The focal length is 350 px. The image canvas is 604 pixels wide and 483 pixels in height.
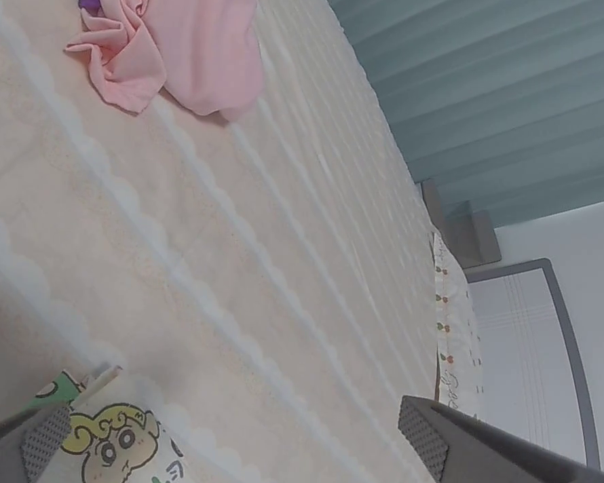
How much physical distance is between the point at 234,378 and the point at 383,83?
4.512ft

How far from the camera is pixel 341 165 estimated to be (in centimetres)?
55.7

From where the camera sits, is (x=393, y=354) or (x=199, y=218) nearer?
(x=199, y=218)

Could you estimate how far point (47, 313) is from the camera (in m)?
0.133

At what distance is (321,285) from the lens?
1.270 ft

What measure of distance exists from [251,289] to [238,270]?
2.0 cm

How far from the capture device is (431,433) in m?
0.083

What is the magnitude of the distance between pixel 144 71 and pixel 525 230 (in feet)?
6.023

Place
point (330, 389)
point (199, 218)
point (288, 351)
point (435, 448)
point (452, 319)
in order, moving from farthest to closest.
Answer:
point (452, 319) → point (330, 389) → point (288, 351) → point (199, 218) → point (435, 448)

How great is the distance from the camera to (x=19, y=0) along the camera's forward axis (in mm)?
137

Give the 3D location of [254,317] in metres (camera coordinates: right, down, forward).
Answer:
(-0.036, 0.059, 0.268)

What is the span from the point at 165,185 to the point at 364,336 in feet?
1.143

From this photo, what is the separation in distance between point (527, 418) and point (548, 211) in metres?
1.018

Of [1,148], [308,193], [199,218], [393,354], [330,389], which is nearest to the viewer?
[1,148]

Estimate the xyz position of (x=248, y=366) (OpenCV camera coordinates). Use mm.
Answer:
(-37, 91, 245)

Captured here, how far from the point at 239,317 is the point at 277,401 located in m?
0.077

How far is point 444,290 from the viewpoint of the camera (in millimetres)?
1069

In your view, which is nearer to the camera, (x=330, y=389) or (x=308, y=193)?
(x=330, y=389)

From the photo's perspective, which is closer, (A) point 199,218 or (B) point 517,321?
(A) point 199,218

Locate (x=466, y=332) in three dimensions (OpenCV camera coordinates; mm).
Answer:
(477, 258, 976)

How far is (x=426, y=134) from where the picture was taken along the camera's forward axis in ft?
4.824

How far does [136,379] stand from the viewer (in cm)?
16.6

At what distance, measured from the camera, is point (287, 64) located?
0.470 metres
